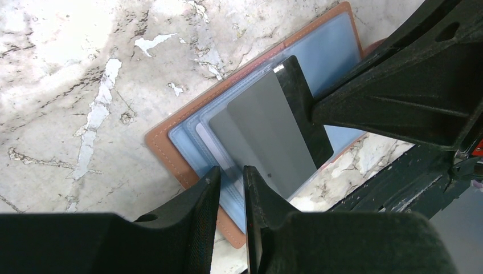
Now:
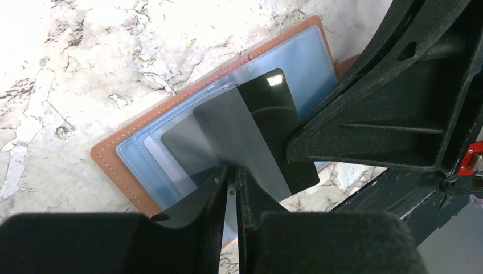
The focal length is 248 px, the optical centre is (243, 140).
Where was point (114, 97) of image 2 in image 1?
[172, 85]
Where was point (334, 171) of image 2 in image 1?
[357, 156]
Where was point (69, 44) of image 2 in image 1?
[135, 34]
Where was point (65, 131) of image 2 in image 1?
[129, 117]
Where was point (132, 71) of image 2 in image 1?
[189, 60]
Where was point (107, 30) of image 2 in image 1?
[168, 20]
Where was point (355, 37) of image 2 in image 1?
[384, 28]
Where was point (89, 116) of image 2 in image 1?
[149, 103]
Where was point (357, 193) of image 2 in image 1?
[374, 177]
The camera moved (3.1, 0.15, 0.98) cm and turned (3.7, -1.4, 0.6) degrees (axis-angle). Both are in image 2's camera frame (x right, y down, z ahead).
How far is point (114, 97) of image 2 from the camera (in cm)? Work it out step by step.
Same point in image 1: (172, 85)
Lens distortion: small
Without the rotation = (172, 85) rotated by (-3.7, 1.4, -0.6) degrees = (179, 103)
Parallax in x = 179 - 114 = 65 px
Pixels from centre = 179 - 243 = -64 px
Depth = (focal length * move right - pixels from centre * move ahead) / parallax = (248 * 3.1 - (-64) * 0.98) / 65 = (768.8 - (-62.72)) / 65 = 831.52 / 65 = 12.8 cm
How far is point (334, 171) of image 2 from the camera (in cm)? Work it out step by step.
Same point in image 1: (357, 156)
Lens distortion: small
Without the rotation = (357, 156) rotated by (-3.7, 1.4, -0.6) degrees = (365, 171)
Parallax in x = 365 - 334 = 31 px
Pixels from centre = 365 - 243 = 122 px
Depth = (focal length * move right - pixels from centre * move ahead) / parallax = (248 * 3.1 - 122 * 0.98) / 31 = (768.8 - 119.56) / 31 = 649.24 / 31 = 20.9 cm
